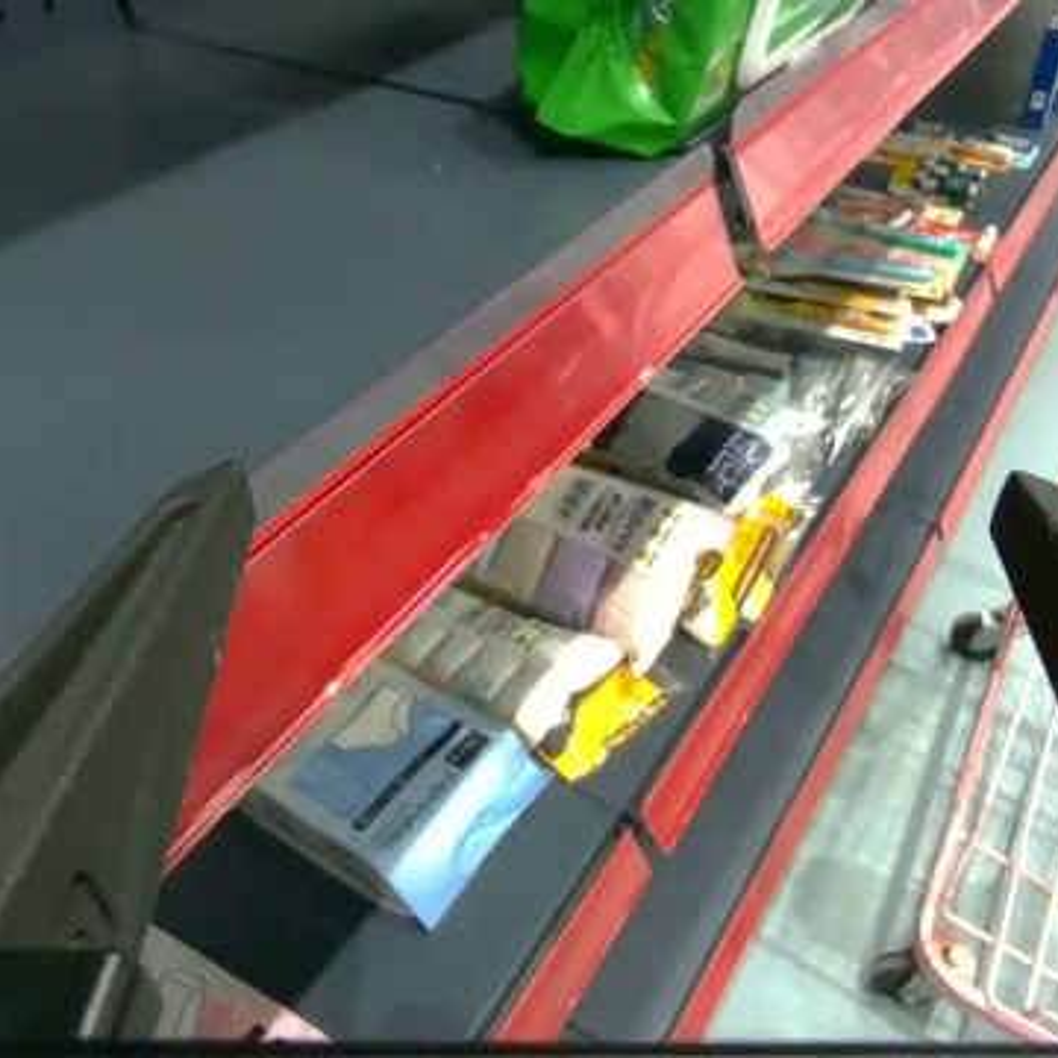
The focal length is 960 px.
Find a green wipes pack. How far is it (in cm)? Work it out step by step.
Position in the image: (627, 60)
Edges: (521, 77), (733, 77)
Size in pixels = 733 - 521 = 212 px
True size ≈ 7.0 cm
Distance from the camera = focal length * true size / size in pixels = 960 * 7.0 / 212 = 31.7 cm
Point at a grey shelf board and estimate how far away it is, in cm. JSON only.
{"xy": [157, 251], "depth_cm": 27.9}
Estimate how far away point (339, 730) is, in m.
0.599
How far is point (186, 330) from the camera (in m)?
0.246
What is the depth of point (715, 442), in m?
0.715
